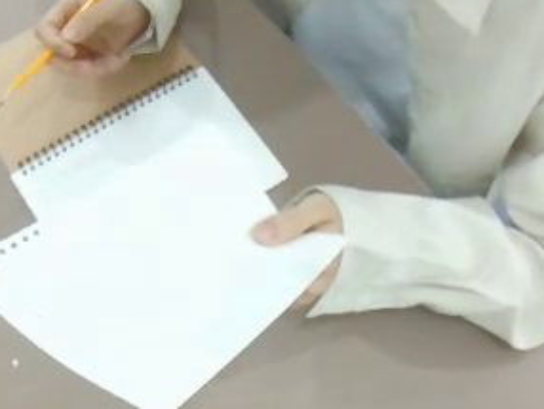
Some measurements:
**What would you say the width of the paper near x=145, y=286 is? In millimeters, please.**
Roughly 240 mm

